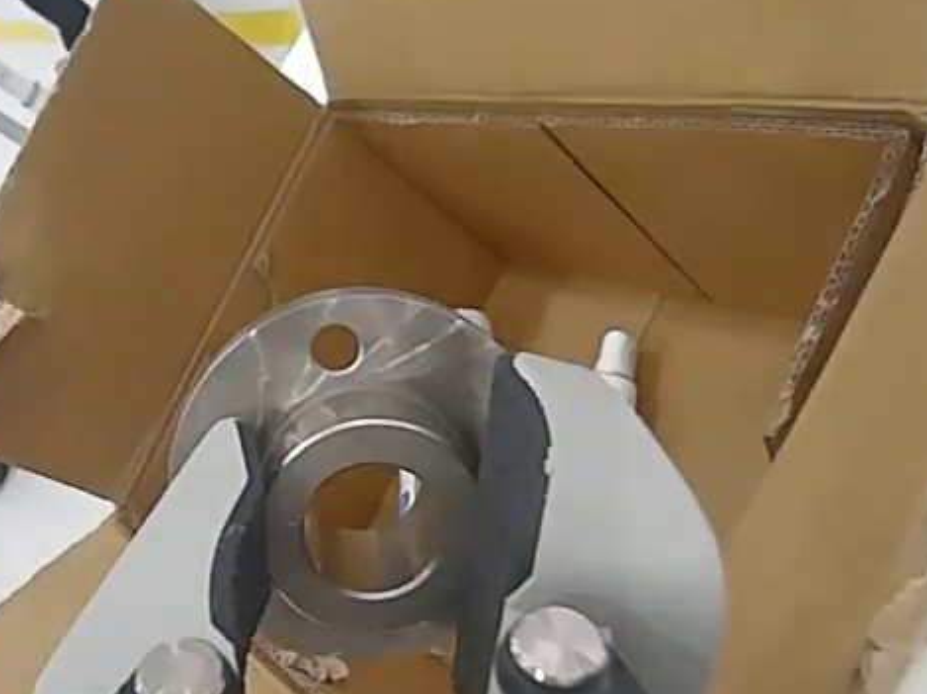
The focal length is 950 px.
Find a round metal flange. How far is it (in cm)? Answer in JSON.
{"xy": [348, 380], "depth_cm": 13.3}
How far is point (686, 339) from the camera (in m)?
0.458
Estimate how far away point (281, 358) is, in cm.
13.5
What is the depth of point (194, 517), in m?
0.110
